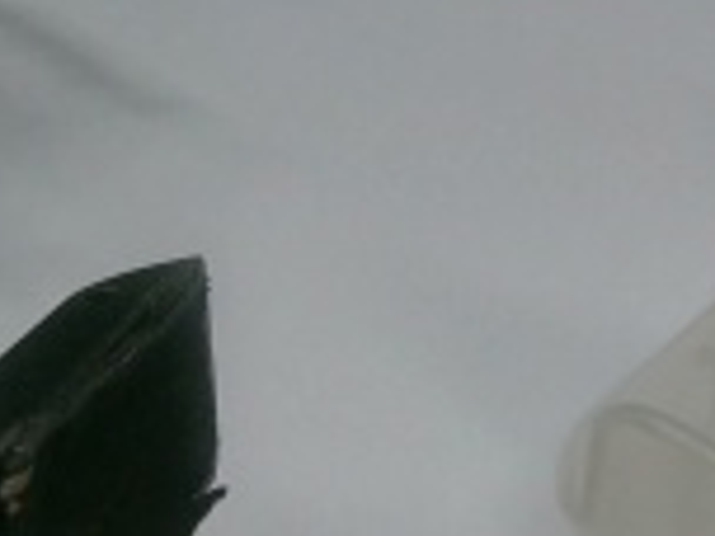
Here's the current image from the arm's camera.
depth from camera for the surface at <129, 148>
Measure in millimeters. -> approximately 386 mm
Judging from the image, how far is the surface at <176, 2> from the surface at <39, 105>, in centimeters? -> approximately 10 cm
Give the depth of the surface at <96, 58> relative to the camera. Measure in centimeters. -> approximately 45 cm
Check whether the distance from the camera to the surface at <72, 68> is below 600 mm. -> yes
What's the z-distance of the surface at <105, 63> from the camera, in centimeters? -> approximately 44 cm
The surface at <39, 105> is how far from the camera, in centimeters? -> approximately 42 cm
